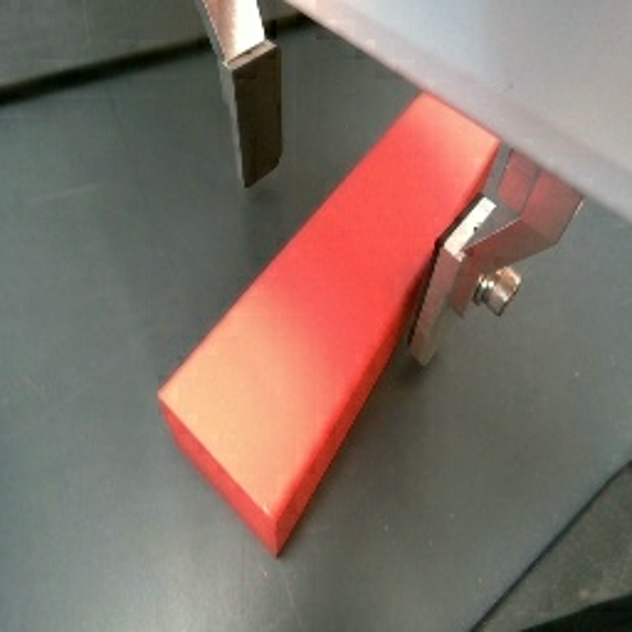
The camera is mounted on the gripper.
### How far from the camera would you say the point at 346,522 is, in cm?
11.1 cm

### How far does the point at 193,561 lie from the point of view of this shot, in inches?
4.1 in

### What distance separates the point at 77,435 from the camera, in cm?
11.8 cm

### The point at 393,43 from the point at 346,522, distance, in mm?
91 mm

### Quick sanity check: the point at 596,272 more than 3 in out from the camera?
yes

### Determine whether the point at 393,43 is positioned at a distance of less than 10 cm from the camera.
yes

